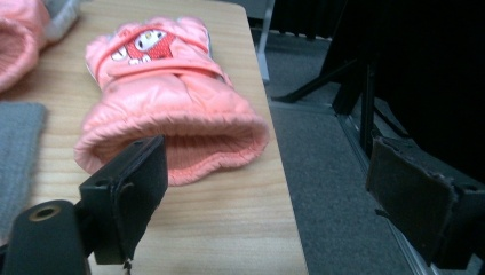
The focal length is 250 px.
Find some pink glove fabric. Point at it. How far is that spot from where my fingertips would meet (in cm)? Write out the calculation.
Where the fingertips would meet: at (261, 151), depth ≈ 11.2 cm
Pink glove fabric: at (171, 97), depth ≈ 12.2 cm
Ahead = object depth - fingertip depth = 12.2 - 11.2 = 1.0 cm
Right of the fingertips ≈ -4.4 cm
Down from the fingertips ≈ -2.6 cm
Total distance = √(ahead² + right² + down²) = √(1.0² + (-4.4)² + (-2.6)²) = 5.2 cm
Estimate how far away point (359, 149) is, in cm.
115.3
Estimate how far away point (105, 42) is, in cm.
19.3
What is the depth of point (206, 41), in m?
0.20
